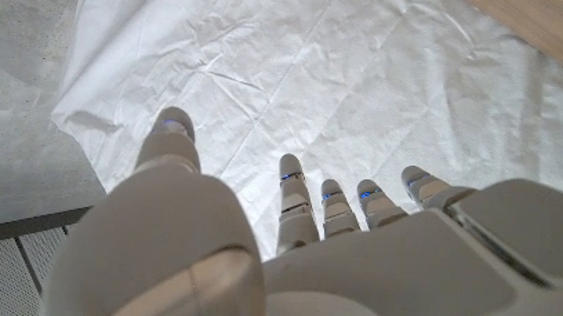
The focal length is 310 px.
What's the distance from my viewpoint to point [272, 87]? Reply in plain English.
The z-distance from the camera to point [272, 87] is 59.6 cm.
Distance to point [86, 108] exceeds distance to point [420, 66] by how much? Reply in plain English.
The front-to-back separation from point [420, 66] back to point [86, 108] is 42.2 cm.
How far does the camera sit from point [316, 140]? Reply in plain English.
The depth at point [316, 140] is 55.9 cm.
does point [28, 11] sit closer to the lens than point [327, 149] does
No.
